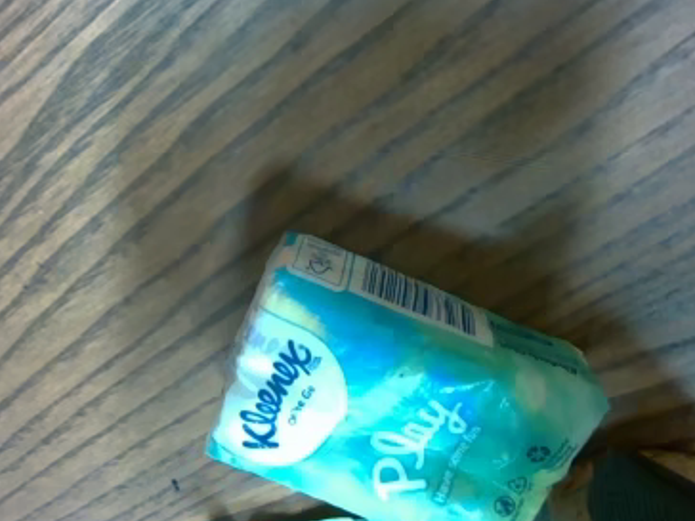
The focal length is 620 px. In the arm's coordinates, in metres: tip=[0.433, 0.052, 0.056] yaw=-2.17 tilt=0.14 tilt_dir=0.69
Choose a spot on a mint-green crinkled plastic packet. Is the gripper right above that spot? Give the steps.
Mint-green crinkled plastic packet: pixel (409, 407)
Going straight down, the gripper lands at: (317, 363)
Error right in the image ≈ 0.019 m
Error up in the image ≈ -0.008 m
Image right, in the arm's axes = (cos(yaw), sin(yaw)) = (cos(-2.17), sin(-2.17)) = (-0.564, -0.826)
Image up, in the arm's axes = (-sin(yaw), cos(yaw)) = (0.826, -0.564)
Move = error right × image right + error up × image up = 0.019 × (-0.564, -0.826) + (-0.008) × (0.826, -0.564) = (-0.017, -0.011) m
New position = tip + move = (0.433, 0.052) + (-0.017, -0.011) = (0.416, 0.041) m
Length of the move = √((-0.017)² + (-0.011)²) = 0.02025 m
Lined up (within 0.02 m)? 0.02025 ≥ 0.02, so no
